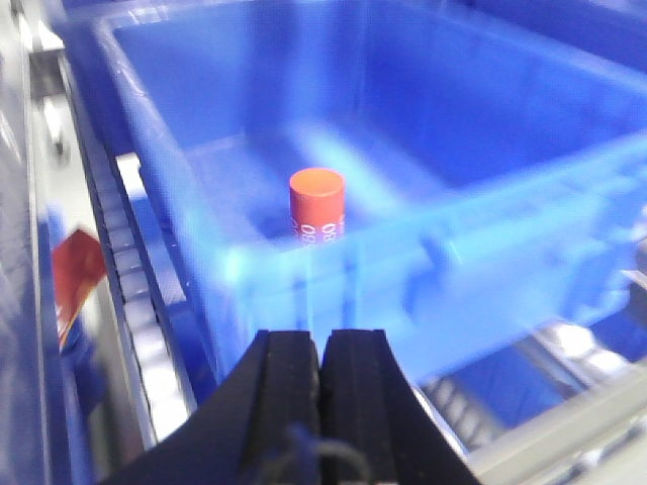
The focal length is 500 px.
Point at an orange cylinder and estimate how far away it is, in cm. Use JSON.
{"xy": [316, 205], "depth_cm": 39.5}
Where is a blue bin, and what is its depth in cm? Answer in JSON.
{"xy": [455, 132], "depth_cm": 50.3}
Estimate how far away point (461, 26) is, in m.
0.46
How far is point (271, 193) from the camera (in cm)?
53.5
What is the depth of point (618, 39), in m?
0.53
